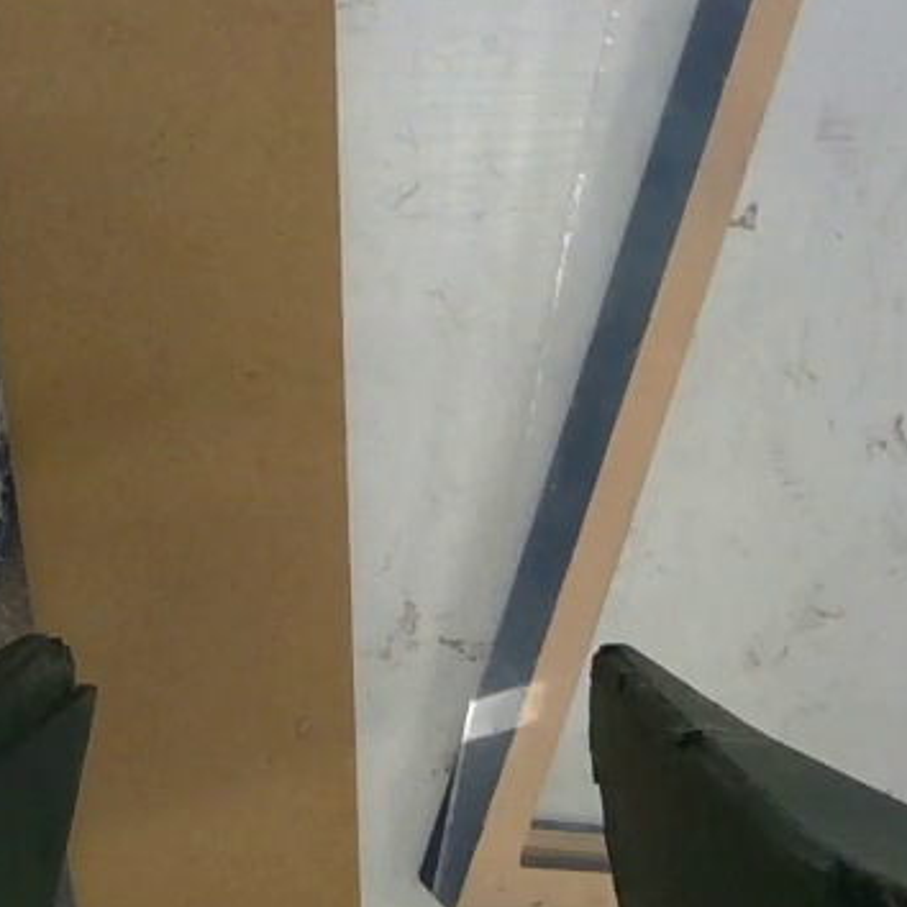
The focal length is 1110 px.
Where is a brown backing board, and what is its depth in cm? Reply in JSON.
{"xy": [144, 21], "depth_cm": 21.1}
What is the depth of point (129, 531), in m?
0.235
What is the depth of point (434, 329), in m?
0.259
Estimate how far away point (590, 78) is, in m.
0.262
